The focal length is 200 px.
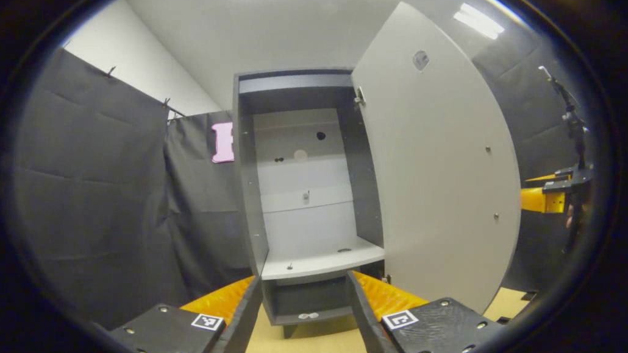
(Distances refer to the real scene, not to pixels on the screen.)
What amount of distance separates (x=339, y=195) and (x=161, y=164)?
1045 millimetres

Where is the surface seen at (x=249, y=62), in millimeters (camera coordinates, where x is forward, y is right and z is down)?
(1872, -746, -1553)

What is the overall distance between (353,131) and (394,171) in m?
0.28

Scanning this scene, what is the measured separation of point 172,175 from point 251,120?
2.279ft

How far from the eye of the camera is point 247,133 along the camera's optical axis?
1.925 ft

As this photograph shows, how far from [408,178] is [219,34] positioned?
7.107 ft

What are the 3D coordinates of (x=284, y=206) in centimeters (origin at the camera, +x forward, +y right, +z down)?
(71.8, -11.0, 12.7)

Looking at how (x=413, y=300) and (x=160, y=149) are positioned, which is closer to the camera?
(x=413, y=300)

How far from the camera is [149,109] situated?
33.58 inches

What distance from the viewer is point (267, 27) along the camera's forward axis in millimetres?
1343

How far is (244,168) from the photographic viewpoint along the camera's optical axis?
47.9cm

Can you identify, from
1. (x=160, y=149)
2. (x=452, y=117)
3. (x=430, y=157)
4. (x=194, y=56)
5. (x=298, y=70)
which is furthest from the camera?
(x=194, y=56)

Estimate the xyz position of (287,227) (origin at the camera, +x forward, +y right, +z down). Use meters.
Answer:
(0.710, -0.098, 0.219)

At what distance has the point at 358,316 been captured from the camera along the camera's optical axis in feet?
0.29

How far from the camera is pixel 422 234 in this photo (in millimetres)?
322

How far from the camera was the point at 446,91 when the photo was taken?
21.9 cm

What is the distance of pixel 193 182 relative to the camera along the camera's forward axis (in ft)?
3.17

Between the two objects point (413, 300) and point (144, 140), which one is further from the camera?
point (144, 140)

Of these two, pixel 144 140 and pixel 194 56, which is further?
pixel 194 56

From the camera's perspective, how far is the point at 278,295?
1.953ft

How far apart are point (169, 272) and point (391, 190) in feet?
3.63

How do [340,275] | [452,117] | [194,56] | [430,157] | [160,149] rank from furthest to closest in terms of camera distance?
[194,56] → [160,149] → [340,275] → [430,157] → [452,117]

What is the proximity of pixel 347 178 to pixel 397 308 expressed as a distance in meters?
0.70
